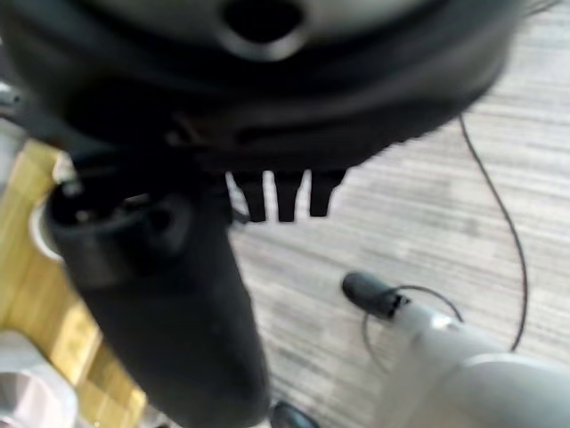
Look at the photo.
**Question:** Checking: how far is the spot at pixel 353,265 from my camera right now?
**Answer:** about 56.9 centimeters

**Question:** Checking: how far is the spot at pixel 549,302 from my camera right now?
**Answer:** about 44.4 centimeters

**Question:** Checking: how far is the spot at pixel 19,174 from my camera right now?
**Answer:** about 46.0 centimeters

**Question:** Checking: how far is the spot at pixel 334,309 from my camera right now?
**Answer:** about 56.5 centimeters

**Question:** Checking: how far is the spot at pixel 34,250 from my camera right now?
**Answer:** about 49.4 centimeters

